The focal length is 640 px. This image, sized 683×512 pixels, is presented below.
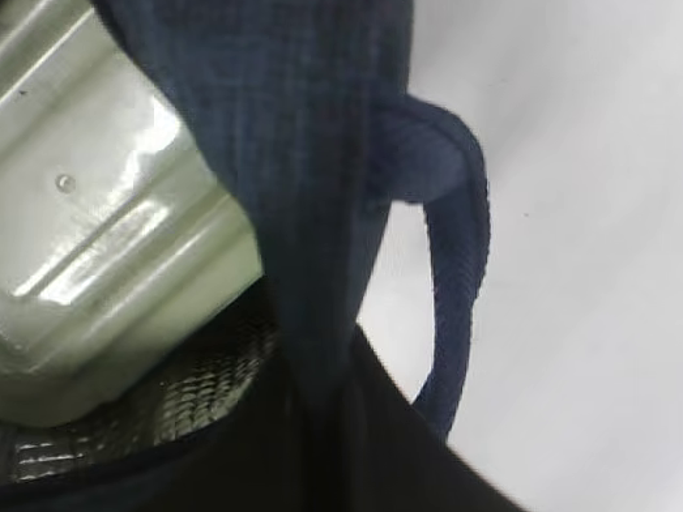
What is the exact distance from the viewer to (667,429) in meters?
0.330

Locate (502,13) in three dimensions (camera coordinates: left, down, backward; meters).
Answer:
(-0.070, -0.105, -0.277)

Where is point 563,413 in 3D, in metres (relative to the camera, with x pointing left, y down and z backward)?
(-0.109, 0.077, -0.323)

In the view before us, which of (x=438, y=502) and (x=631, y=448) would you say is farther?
(x=631, y=448)

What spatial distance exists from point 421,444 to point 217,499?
1.01 inches

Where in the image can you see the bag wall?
(297, 137)

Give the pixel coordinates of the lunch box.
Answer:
[75,242]

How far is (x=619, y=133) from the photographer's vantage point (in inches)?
11.56

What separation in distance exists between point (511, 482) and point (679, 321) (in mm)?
114

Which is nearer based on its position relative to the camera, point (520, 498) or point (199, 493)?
point (199, 493)

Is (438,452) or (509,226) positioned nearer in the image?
(438,452)

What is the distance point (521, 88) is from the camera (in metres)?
0.285

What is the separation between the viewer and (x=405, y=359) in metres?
0.311

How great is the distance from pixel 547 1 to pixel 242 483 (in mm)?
267

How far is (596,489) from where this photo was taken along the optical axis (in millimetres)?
334

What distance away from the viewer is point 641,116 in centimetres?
29.3

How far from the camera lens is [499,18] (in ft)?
0.912

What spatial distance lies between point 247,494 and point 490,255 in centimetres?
24.8

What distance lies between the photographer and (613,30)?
28.3cm
